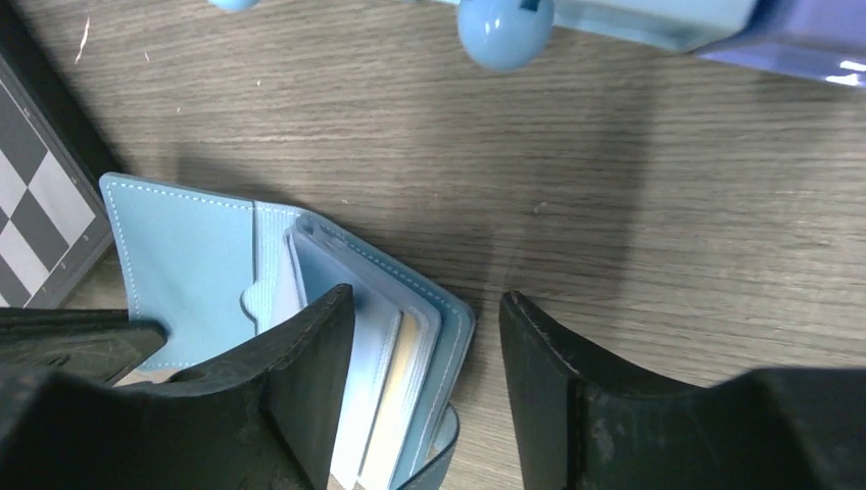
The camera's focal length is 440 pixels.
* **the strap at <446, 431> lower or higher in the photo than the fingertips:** lower
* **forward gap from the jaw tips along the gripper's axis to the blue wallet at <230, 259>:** 30 mm
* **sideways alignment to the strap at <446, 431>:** 8 mm to the right
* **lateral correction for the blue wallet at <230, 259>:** left
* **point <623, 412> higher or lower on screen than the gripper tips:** lower
